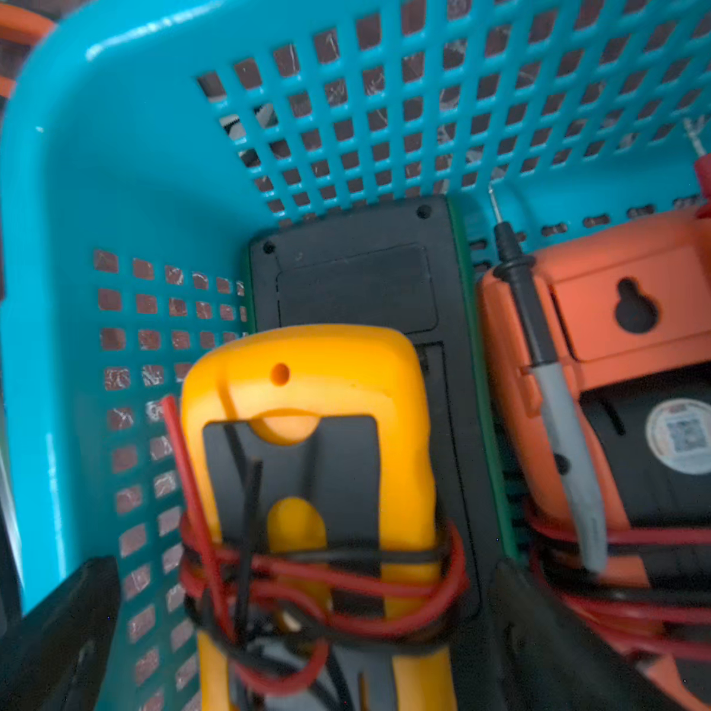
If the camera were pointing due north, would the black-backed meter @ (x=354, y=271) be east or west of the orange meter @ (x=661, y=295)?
west
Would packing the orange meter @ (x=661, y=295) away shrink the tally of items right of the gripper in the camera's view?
yes
